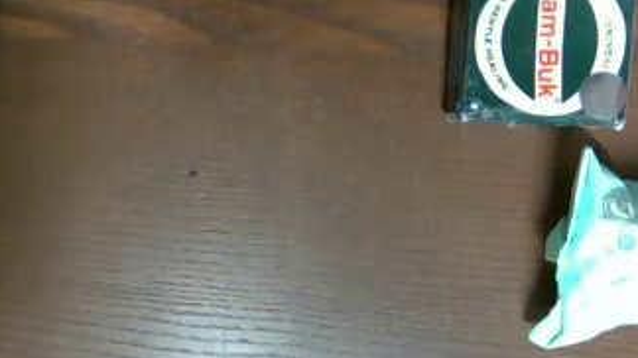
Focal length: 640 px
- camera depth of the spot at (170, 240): 270 millimeters.
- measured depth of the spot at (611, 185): 248 millimeters.
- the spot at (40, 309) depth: 269 millimeters.
